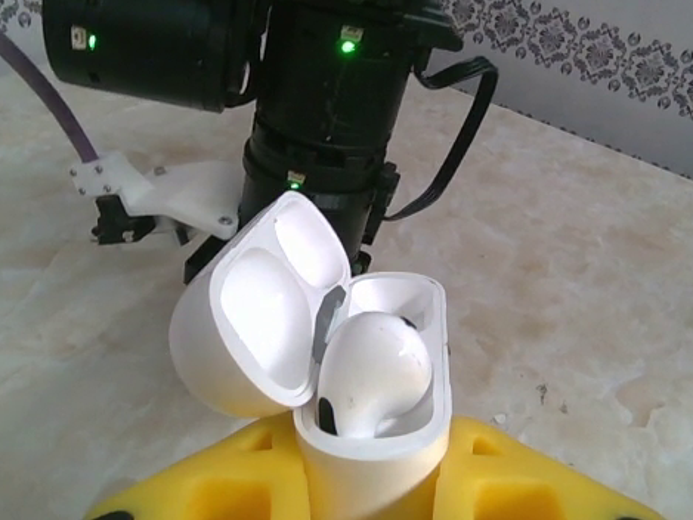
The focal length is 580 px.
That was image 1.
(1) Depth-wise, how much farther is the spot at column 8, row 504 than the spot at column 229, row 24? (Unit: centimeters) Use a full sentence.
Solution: Along the optical axis, the spot at column 8, row 504 is offset behind the spot at column 229, row 24 by 7.7 cm.
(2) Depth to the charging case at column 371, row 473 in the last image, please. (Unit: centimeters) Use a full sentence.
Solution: From the lens, the charging case at column 371, row 473 in the last image is about 7.2 cm away.
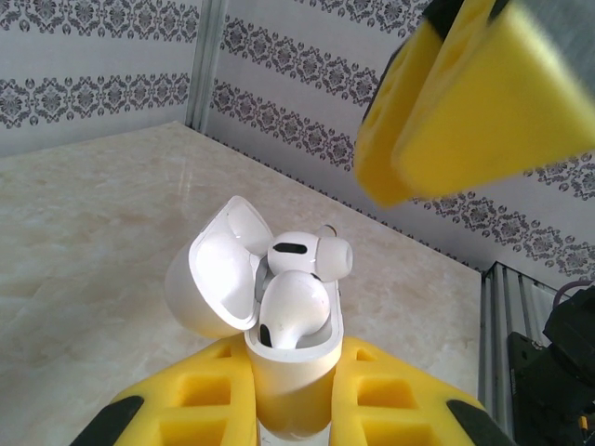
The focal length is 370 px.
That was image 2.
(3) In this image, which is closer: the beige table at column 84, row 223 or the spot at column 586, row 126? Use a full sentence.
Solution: When the beige table at column 84, row 223 and the spot at column 586, row 126 are compared by distance to the camera, the closer is the spot at column 586, row 126.
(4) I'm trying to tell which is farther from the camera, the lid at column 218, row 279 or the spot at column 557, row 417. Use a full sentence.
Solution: Given the lid at column 218, row 279 and the spot at column 557, row 417, the farther one from the lens is the spot at column 557, row 417.
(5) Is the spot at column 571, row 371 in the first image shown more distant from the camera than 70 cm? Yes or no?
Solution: No.
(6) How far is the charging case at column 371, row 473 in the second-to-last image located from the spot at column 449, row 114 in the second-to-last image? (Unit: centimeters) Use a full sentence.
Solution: As the crow flies, the charging case at column 371, row 473 in the second-to-last image to the spot at column 449, row 114 in the second-to-last image is 61.7 cm.
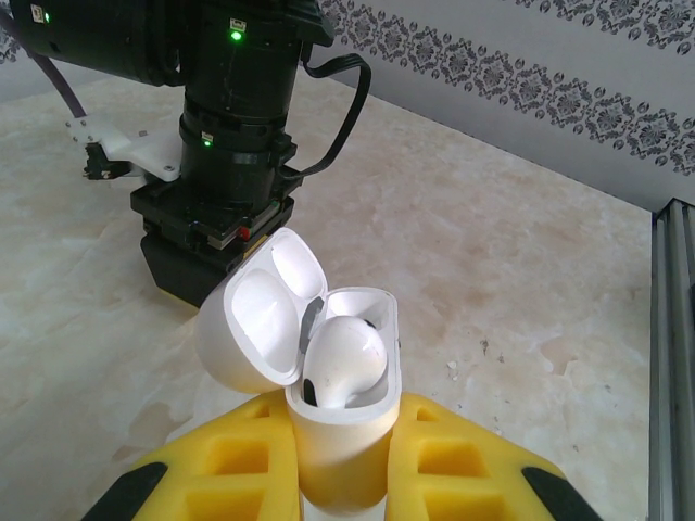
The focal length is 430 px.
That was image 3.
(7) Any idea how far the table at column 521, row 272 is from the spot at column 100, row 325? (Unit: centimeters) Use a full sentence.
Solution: Going straight from the table at column 521, row 272 to the spot at column 100, row 325 covers 37.0 cm.
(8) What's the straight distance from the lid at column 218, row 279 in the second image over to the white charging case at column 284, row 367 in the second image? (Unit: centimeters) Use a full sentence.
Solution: The actual distance between the lid at column 218, row 279 in the second image and the white charging case at column 284, row 367 in the second image is close to 2.3 cm.
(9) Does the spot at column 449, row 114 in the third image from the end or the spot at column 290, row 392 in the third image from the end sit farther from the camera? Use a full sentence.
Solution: Between the spot at column 449, row 114 in the third image from the end and the spot at column 290, row 392 in the third image from the end, the more distant from the lens is the spot at column 449, row 114 in the third image from the end.
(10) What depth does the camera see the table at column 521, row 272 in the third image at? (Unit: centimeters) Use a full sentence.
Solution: The camera is separated from the table at column 521, row 272 in the third image by 42.2 cm.
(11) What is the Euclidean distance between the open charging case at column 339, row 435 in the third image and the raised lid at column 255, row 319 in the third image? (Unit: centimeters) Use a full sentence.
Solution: In the real scene, the open charging case at column 339, row 435 in the third image and the raised lid at column 255, row 319 in the third image are separated by 2.6 cm, point to point.
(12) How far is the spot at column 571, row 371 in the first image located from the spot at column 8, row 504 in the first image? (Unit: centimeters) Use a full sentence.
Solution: Between the spot at column 571, row 371 in the first image and the spot at column 8, row 504 in the first image, the distance is 32.1 cm.
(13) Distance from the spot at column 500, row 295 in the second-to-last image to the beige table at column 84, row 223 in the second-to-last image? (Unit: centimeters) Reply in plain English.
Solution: Straight-line distance, the beige table at column 84, row 223 in the second-to-last image to the spot at column 500, row 295 in the second-to-last image: 64.2 cm.
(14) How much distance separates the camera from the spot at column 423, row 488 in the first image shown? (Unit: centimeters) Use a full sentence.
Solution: The spot at column 423, row 488 in the first image shown appears at a camera distance of 7.5 cm.
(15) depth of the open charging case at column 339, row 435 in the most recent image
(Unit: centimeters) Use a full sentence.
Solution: The distance from the camera to the open charging case at column 339, row 435 in the most recent image is 7.1 cm.
